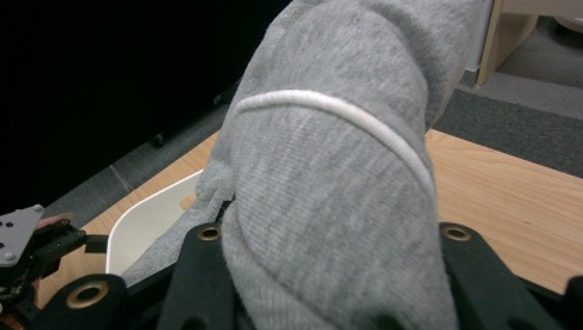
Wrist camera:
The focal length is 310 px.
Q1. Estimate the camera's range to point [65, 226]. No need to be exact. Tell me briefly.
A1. About 0.33 m.

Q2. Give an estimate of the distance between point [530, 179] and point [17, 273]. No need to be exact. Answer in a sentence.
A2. My estimate is 0.51 m.

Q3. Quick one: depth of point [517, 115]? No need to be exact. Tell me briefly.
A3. Close to 1.20 m.

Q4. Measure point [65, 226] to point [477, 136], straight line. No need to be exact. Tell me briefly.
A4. About 1.29 m, straight-line.

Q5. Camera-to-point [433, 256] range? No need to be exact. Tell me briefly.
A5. Roughly 0.07 m from the viewpoint.

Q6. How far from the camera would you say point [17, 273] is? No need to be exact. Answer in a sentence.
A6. I'd estimate 0.26 m.

